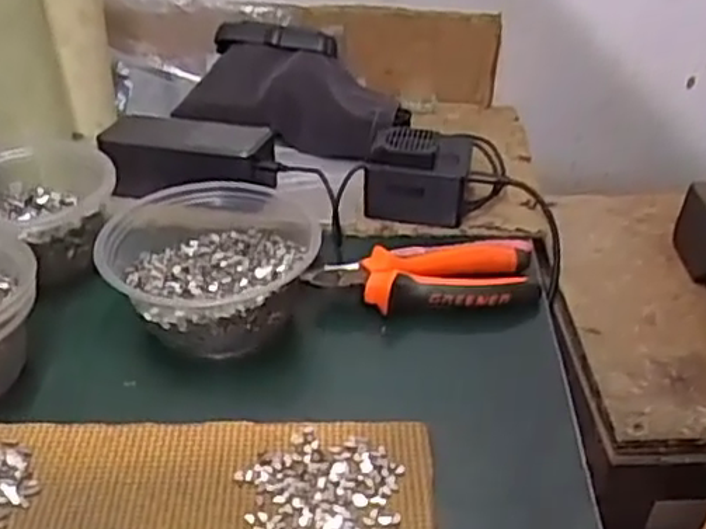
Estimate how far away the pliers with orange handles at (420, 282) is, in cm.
58.0
